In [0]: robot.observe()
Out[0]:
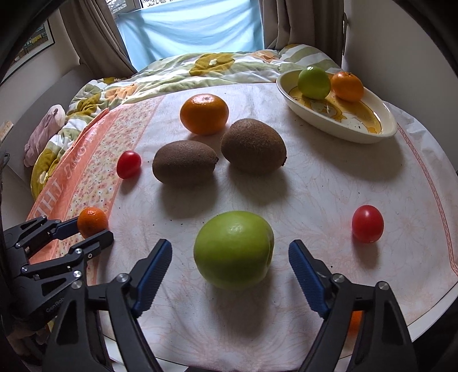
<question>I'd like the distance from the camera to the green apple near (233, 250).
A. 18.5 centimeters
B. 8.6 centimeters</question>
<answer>B</answer>
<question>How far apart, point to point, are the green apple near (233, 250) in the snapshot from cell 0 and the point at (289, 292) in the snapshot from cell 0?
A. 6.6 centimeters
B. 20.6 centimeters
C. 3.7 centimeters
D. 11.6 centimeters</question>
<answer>A</answer>
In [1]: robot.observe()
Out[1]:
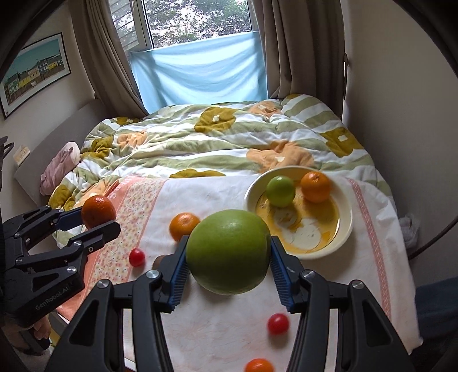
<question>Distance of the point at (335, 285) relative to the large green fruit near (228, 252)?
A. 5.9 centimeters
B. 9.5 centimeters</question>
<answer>A</answer>
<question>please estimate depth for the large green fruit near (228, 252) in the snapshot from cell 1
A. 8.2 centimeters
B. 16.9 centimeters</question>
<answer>A</answer>
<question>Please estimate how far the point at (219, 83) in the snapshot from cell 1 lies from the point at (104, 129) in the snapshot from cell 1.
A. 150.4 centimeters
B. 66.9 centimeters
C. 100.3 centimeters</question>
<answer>C</answer>
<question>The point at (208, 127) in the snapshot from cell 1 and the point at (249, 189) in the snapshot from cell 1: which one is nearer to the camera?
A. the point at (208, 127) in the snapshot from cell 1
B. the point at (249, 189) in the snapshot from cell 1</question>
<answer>B</answer>
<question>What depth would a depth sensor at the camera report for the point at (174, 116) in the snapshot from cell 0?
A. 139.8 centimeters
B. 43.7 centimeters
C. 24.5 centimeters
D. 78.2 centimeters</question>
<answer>C</answer>
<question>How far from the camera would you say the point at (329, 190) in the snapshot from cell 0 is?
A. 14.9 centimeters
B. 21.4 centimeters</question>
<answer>A</answer>
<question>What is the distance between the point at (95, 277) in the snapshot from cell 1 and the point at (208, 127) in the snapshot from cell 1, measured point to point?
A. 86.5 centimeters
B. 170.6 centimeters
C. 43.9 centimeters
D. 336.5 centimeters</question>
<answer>A</answer>
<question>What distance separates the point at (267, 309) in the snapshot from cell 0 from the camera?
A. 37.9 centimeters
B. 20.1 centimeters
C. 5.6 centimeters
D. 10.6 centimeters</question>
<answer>D</answer>
